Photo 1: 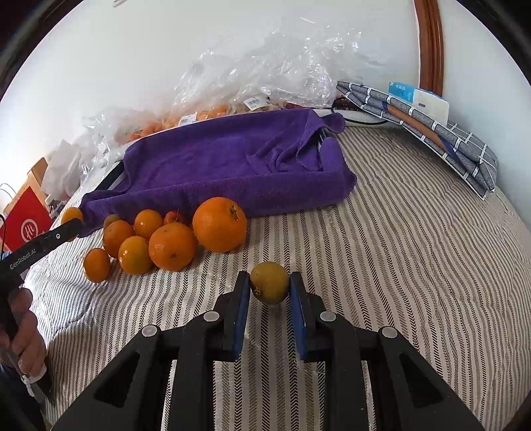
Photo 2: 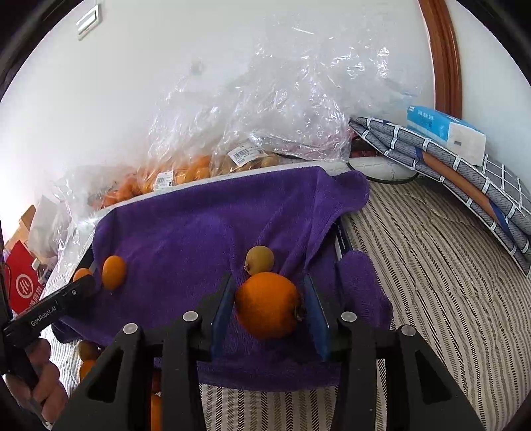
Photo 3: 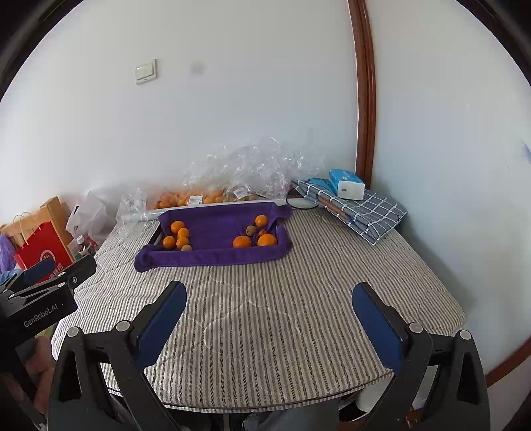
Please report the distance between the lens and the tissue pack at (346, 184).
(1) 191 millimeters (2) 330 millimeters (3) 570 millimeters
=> (3) 570 millimeters
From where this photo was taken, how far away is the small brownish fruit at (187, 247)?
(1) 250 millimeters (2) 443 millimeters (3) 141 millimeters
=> (2) 443 millimeters
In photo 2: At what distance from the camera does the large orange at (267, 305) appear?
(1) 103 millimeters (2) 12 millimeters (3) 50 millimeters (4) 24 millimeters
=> (1) 103 millimeters
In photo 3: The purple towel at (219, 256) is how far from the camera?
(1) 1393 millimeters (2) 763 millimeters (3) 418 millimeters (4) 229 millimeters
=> (3) 418 millimeters
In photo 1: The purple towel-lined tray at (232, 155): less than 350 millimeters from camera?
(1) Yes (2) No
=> (1) Yes
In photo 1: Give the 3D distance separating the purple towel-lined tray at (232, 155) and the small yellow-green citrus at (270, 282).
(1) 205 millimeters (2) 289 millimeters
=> (1) 205 millimeters
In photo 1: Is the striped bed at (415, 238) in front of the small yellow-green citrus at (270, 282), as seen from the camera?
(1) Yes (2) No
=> (2) No
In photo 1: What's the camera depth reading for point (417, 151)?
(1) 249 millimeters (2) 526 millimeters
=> (1) 249 millimeters
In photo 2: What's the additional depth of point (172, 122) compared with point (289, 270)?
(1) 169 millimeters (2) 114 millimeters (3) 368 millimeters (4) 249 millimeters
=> (1) 169 millimeters
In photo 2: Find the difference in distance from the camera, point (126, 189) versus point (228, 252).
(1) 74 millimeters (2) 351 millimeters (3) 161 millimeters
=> (3) 161 millimeters
